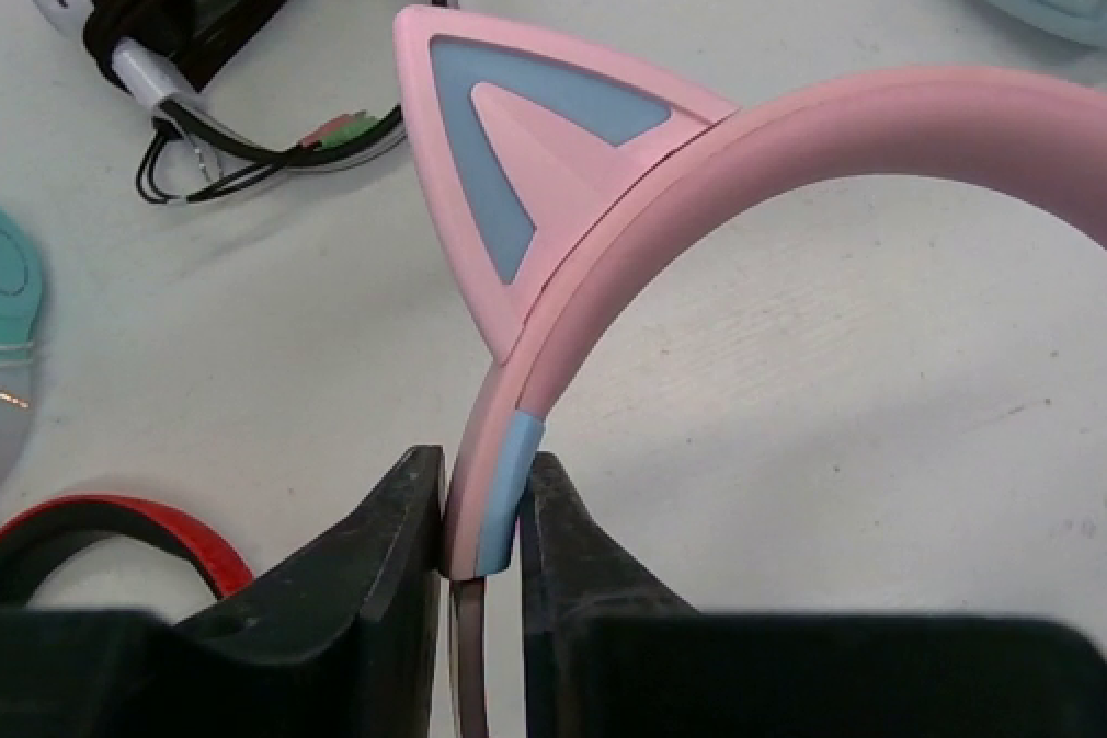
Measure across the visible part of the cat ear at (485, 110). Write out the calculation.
Actual span: about 3.9 cm
Opposite edges: (397, 29), (599, 216)
Span in the image = sqrt((599 - 397)^2 + (216 - 29)^2) = 275 px
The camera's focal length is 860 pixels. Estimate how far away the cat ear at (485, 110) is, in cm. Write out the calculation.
Depth = focal length * actual span / span in the image = 860 * 3.9 / 275 = 12.2 cm
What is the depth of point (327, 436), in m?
0.409
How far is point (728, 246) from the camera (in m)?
0.396
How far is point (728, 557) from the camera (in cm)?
37.7
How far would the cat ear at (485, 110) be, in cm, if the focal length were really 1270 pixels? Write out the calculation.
Depth = focal length * actual span / span in the image = 1270 * 3.9 / 275 = 18.0 cm
